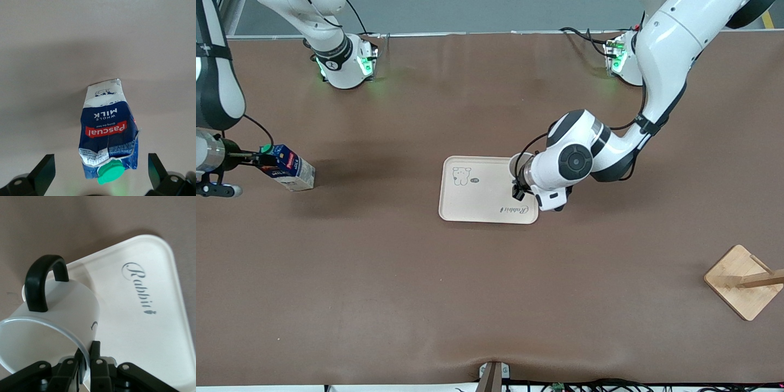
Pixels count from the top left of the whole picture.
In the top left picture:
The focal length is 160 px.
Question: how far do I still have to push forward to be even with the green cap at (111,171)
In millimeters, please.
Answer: 14 mm

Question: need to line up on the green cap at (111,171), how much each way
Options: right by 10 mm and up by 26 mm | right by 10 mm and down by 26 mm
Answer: right by 10 mm and down by 26 mm

